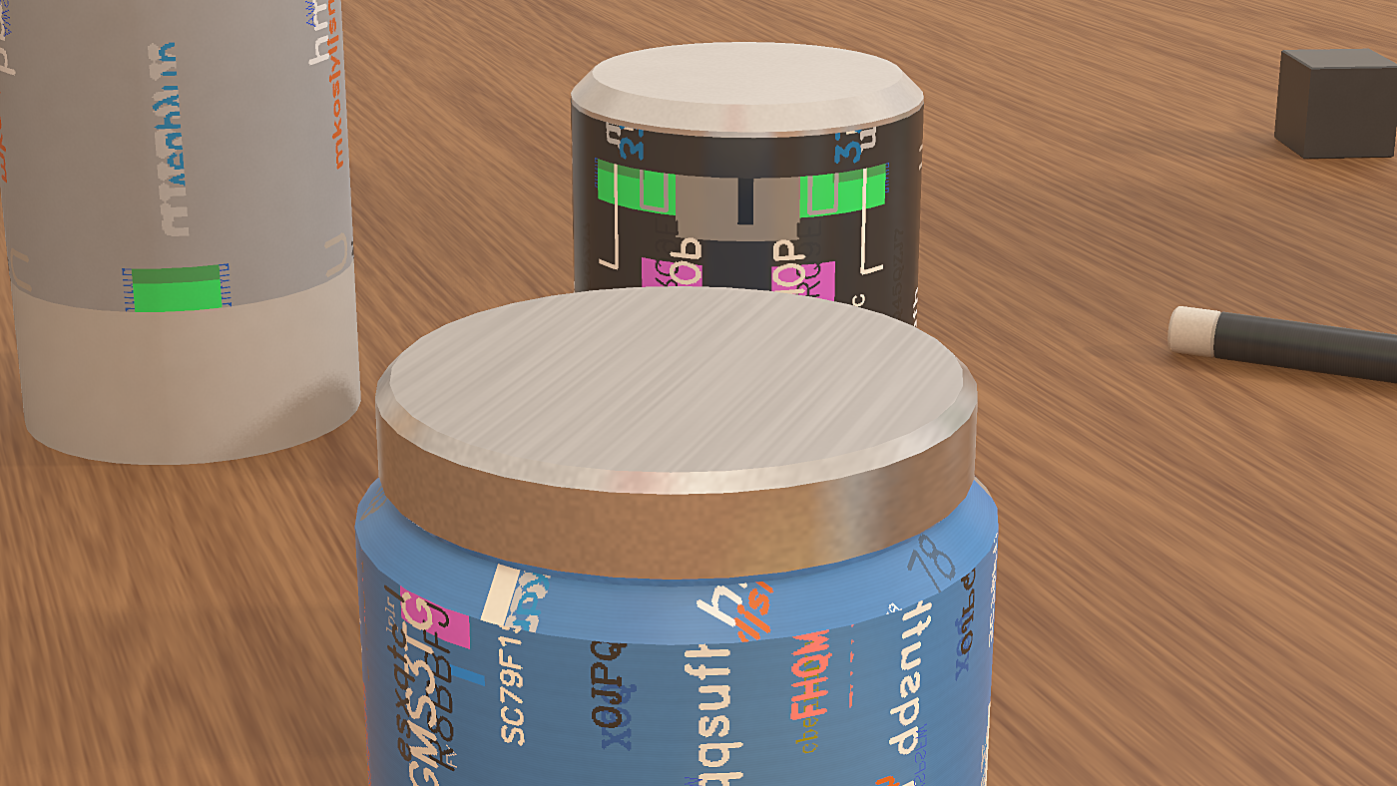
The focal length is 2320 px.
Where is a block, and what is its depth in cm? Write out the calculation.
Location: (1337, 104)
Edge pixels: (1335, 49), (1335, 158)
Apparent span = 158 − 49 = 109 px
Real span ≈ 4.3 cm
Distance from the camera = focal length × real span / apparent span = 2320 × 4.3 / 109 = 91.5 cm
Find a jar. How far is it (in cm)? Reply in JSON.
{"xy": [677, 549], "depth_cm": 27.6}
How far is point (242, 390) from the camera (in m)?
0.577
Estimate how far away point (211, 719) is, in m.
0.449
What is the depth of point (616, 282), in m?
0.423
